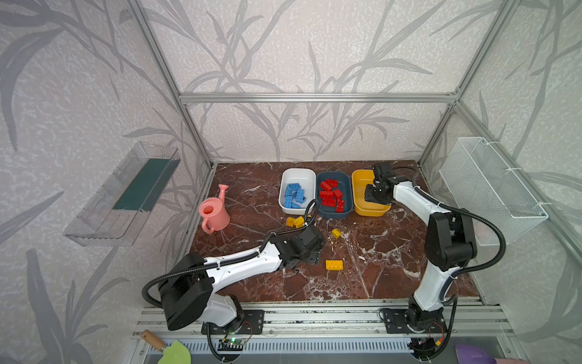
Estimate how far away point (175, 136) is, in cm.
98.0
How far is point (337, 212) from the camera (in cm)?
102.0
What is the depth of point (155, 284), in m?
0.41
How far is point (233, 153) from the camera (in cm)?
122.5
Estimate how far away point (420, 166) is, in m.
1.26
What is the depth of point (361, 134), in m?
1.15
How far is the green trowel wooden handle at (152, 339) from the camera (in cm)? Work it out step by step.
Actual size ≈ 8.5 cm
Edge pixels: (142, 330), (163, 348)
Size in the image = √((163 - 142)² + (348 - 330)²) = 28 px
Focal length ≈ 220 px
Depth = focal length × actual size / size in the image = 220 × 8.5 / 28 = 66.8 cm
